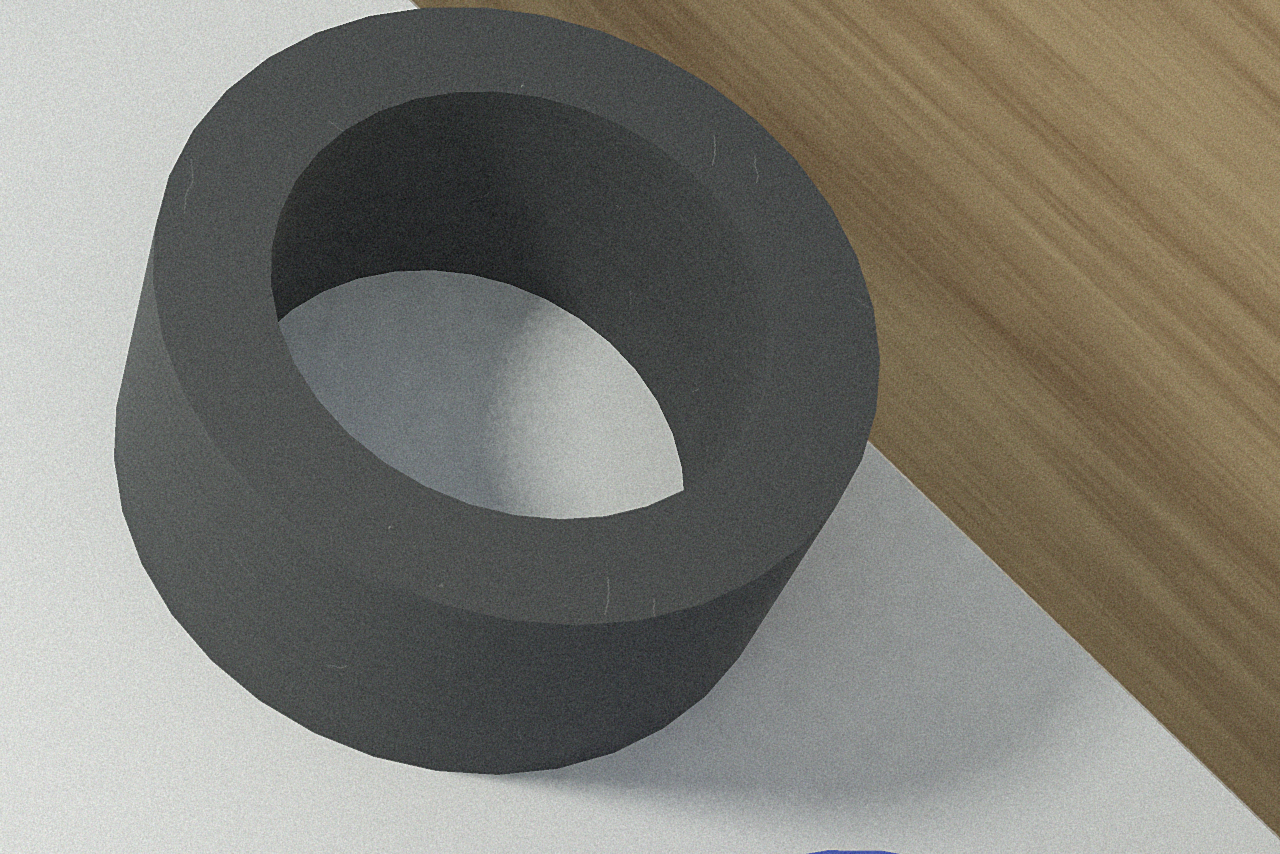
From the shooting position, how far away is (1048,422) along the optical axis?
940mm

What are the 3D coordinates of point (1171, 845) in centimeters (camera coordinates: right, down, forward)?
(8.5, 6.7, 44.6)

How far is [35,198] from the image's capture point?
453 millimetres

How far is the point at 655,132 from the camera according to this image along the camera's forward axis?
1.420 ft

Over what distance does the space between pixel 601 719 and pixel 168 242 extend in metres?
0.094

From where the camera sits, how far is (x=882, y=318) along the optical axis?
971mm

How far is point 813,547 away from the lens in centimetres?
45.8

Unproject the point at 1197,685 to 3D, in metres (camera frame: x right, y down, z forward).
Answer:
(0.192, 0.089, 0.957)

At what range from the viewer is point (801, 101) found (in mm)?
942

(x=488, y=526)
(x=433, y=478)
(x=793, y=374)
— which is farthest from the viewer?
(x=433, y=478)

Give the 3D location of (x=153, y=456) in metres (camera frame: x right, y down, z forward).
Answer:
(-0.071, 0.004, 0.405)

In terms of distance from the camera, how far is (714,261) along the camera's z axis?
1.430 feet

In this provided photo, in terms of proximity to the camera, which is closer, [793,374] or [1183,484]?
[793,374]

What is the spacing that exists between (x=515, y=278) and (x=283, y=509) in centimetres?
10.1

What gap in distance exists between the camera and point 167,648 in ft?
1.367

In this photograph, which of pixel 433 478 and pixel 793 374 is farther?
pixel 433 478

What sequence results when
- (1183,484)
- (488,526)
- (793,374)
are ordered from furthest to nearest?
(1183,484) → (793,374) → (488,526)

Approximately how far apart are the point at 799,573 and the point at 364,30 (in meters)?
0.112

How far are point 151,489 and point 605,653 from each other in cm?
7.3

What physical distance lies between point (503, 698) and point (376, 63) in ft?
0.329

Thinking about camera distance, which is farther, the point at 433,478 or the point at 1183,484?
the point at 1183,484

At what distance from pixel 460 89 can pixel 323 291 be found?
50 mm

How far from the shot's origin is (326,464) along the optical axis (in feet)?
1.261
